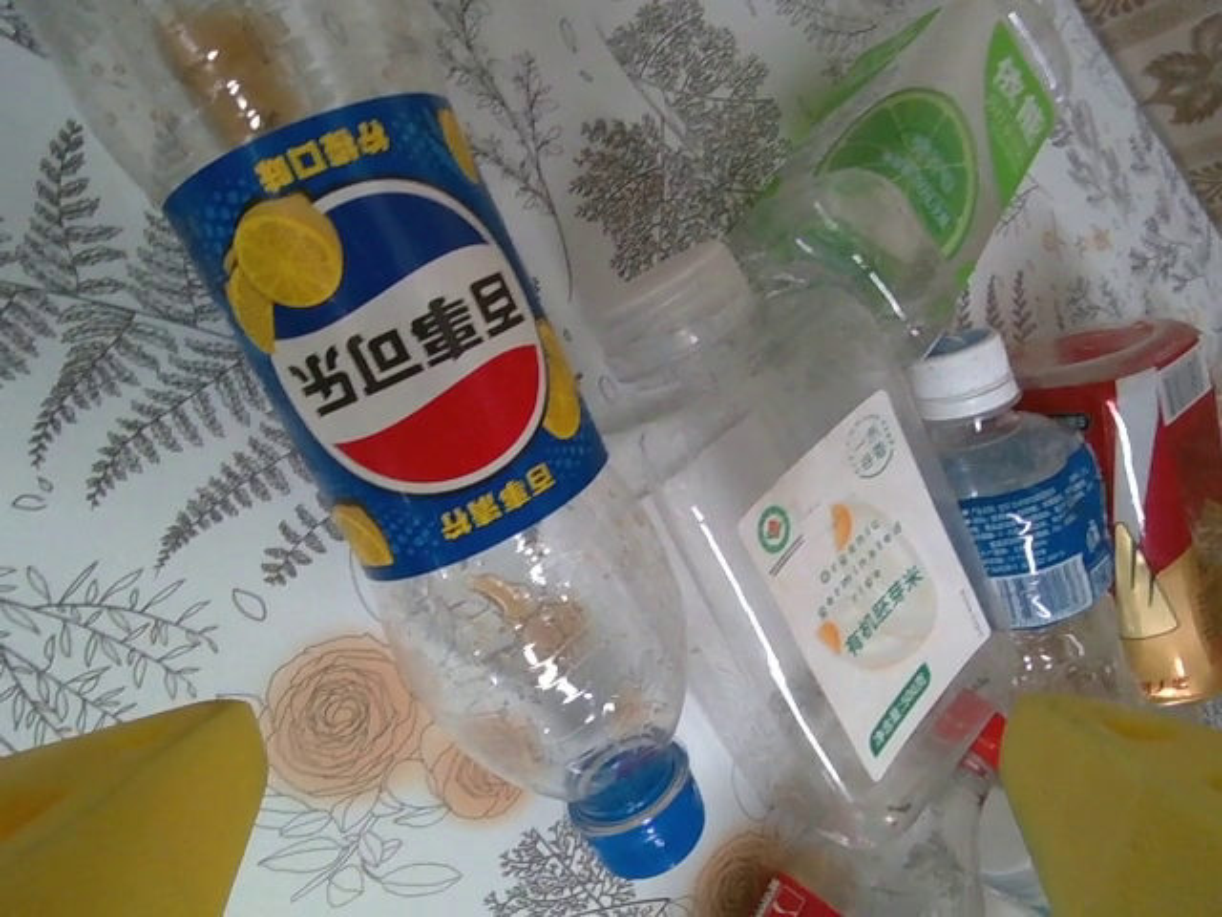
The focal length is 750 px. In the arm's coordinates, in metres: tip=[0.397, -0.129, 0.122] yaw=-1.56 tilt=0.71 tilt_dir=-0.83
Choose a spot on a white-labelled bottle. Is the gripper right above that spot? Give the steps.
White-labelled bottle: pixel (869, 574)
Where the gripper would land: (471, 641)
Offset right in the image ≈ 0.109 m
Offset up in the image ≈ 0.003 m
Image right, in the arm's axes = (cos(yaw), sin(yaw)) = (cos(-1.56), sin(-1.56)) = (0.011, -1.000)
Image up, in the arm's axes = (-sin(yaw), cos(yaw)) = (1.000, 0.011)
Move = offset right × image right + offset up × image up = 0.109 × (0.011, -1.000) + 0.003 × (1.000, 0.011) = (0.004, -0.109) m
Goal = tip + move = (0.397, -0.129) + (0.004, -0.109) = (0.401, -0.238) m
Distance to move = √(0.004² + (-0.109)²) = 0.109 m
Lined up (within 0.02 m)? 0.109 ≥ 0.02, so no
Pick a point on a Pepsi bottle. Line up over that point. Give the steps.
Pepsi bottle: pixel (411, 354)
Where the gripper would land: (471, 641)
Offset right in the image ≈ -0.013 m
Offset up in the image ≈ 0.052 m
Image right, in the arm's axes = (cos(yaw), sin(yaw)) = (cos(-1.56), sin(-1.56)) = (0.011, -1.000)
Image up, in the arm's axes = (-sin(yaw), cos(yaw)) = (1.000, 0.011)
Move = offset right × image right + offset up × image up = -0.013 × (0.011, -1.000) + 0.052 × (1.000, 0.011) = (0.052, 0.014) m
Goal = tip + move = (0.397, -0.129) + (0.052, 0.014) = (0.449, -0.115) m
Distance to move = √(0.052² + 0.014²) = 0.054 m
Lined up before moving (within 0.02 m)? 0.054 ≥ 0.02, so no
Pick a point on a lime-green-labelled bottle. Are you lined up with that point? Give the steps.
Lime-green-labelled bottle: pixel (917, 163)
Where the gripper would land: (471, 641)
Offset right in the image ≈ 0.121 m
Offset up in the image ≈ 0.111 m
Image right, in the arm's axes = (cos(yaw), sin(yaw)) = (cos(-1.56), sin(-1.56)) = (0.011, -1.000)
Image up, in the arm's axes = (-sin(yaw), cos(yaw)) = (1.000, 0.011)
Move = offset right × image right + offset up × image up = 0.121 × (0.011, -1.000) + 0.111 × (1.000, 0.011) = (0.112, -0.120) m
Goal = tip + move = (0.397, -0.129) + (0.112, -0.120) = (0.509, -0.249) m
Distance to move = √(0.112² + (-0.120)²) = 0.164 m
Lined up (within 0.02 m)? 0.164 ≥ 0.02, so no
